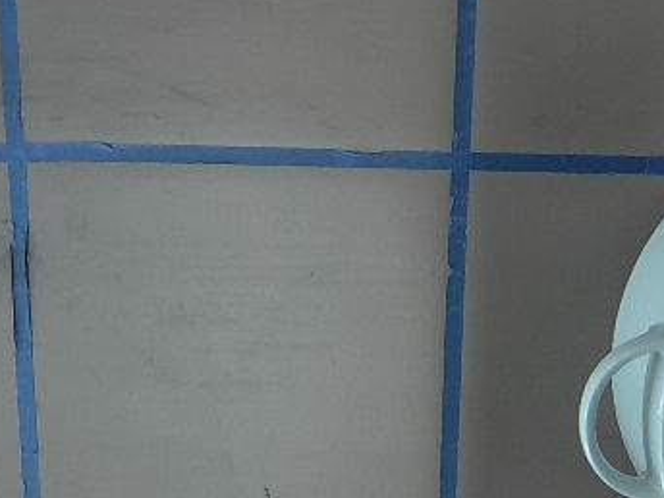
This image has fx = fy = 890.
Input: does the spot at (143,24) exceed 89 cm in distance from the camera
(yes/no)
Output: No
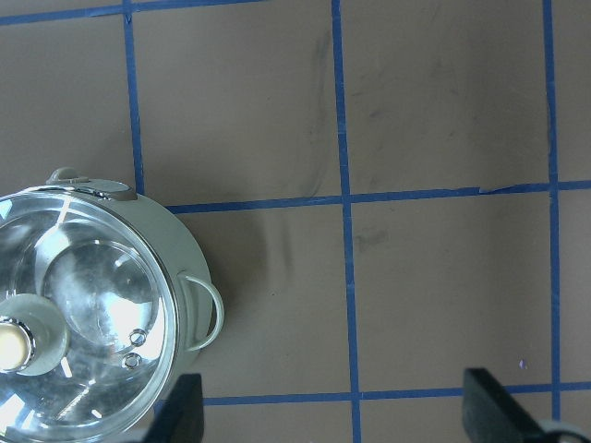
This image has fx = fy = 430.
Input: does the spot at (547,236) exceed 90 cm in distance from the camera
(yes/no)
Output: No
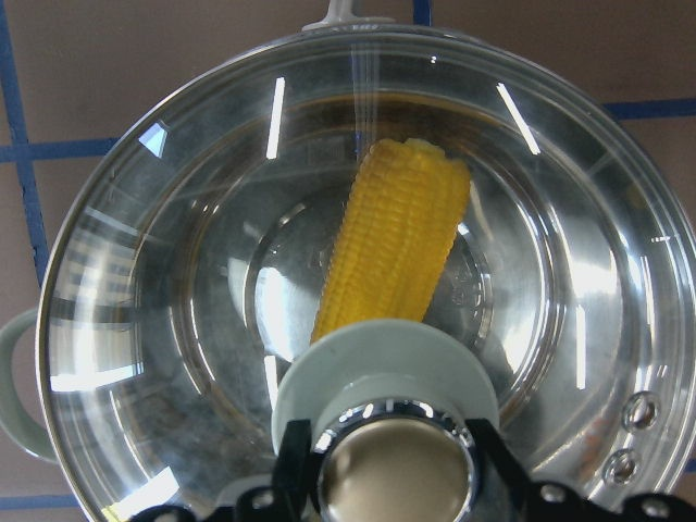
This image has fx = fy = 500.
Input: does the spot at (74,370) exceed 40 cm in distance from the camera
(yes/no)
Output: No
